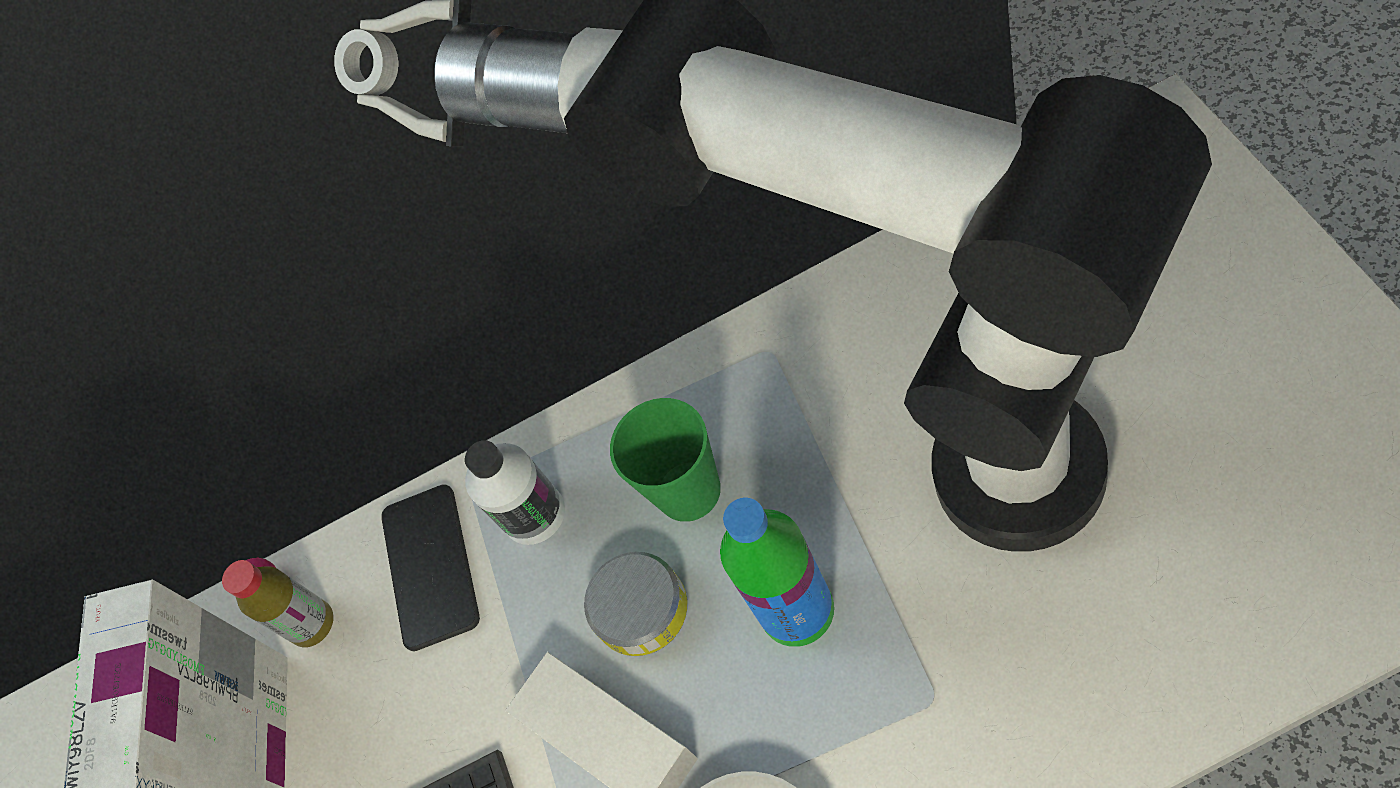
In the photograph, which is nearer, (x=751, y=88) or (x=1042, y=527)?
(x=751, y=88)

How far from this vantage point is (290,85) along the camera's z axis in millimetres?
1301

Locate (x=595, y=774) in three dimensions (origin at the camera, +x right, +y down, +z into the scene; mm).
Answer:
(-83, 303, 1049)

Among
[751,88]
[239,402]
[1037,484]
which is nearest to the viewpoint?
[751,88]

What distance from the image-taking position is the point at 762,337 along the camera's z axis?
125.5cm

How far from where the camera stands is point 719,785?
1029mm

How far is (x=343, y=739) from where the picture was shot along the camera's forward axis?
1.168 meters

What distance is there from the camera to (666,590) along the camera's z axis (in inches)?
43.92

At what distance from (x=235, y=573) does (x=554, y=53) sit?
20.73 inches

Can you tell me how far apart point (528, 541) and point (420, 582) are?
10.9 centimetres

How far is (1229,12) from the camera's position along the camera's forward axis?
2.134 metres

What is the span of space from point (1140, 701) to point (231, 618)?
822 mm

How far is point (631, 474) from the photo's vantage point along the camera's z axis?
1141mm

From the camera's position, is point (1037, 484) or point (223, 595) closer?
point (1037, 484)

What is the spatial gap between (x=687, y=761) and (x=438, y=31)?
0.754 metres

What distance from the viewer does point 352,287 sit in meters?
1.551

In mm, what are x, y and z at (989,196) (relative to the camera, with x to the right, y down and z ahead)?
(164, -112, 745)
